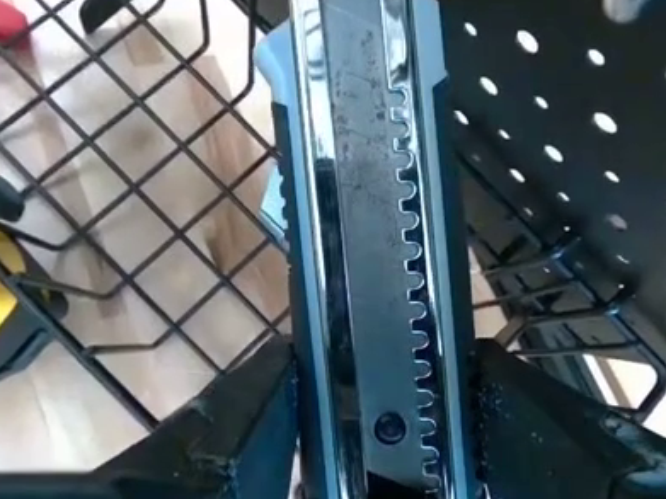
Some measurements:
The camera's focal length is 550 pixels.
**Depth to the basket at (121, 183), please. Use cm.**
The depth is 26.5 cm.

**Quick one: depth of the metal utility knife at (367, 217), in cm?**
Roughly 9.3 cm from the viewpoint.

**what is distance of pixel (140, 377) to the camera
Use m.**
Pixel (140, 377) sits about 0.237 m away.

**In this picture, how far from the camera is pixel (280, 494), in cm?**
Its depth is about 8.7 cm.

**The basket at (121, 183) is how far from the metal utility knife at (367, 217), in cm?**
roughly 20.5 cm

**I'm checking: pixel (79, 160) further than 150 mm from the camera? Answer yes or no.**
Yes

